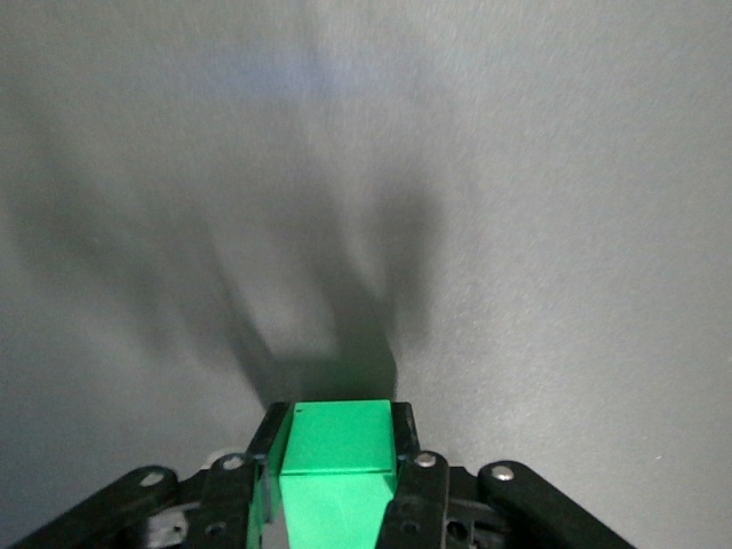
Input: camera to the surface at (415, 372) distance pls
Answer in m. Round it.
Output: Somewhere near 0.16 meters.
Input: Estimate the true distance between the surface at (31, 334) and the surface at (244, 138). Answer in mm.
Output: 105 millimeters or so.
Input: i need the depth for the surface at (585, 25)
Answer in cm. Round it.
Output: Close to 13 centimeters.
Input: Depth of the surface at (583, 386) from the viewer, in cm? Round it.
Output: Around 17 centimeters.
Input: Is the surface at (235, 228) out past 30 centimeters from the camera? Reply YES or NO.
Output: NO
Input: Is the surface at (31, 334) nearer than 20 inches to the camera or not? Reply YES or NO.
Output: YES
